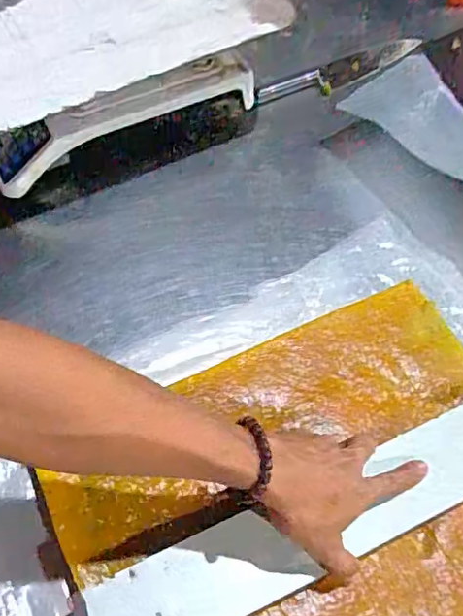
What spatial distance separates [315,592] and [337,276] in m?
0.34

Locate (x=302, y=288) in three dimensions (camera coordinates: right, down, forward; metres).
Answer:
(0.076, -0.018, 0.646)

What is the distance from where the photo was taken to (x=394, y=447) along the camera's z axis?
1.641 feet

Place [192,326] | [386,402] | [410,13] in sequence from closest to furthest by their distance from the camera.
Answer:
[386,402] → [192,326] → [410,13]

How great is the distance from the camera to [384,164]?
0.71 metres

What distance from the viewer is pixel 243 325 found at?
61.2cm

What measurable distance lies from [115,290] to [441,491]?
0.39 meters

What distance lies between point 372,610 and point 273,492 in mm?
166

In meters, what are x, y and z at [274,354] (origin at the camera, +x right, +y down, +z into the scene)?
(0.041, 0.047, 0.560)

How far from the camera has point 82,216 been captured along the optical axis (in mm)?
697

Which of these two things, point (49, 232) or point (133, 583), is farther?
point (49, 232)

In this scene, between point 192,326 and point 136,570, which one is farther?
point 192,326

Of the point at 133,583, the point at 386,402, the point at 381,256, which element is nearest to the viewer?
the point at 133,583

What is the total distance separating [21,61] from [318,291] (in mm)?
420

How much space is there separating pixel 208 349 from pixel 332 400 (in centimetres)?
13.6

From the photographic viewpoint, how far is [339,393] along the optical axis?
0.55 meters

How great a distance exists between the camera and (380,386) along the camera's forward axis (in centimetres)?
55.5

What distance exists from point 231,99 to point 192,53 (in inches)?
4.37

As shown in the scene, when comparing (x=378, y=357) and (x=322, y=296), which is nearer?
(x=378, y=357)

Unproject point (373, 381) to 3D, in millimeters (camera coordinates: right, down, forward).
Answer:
(134, 73, 557)

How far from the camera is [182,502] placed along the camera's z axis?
46.9cm

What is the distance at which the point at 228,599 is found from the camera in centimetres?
41.0

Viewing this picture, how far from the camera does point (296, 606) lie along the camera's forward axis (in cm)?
43.1
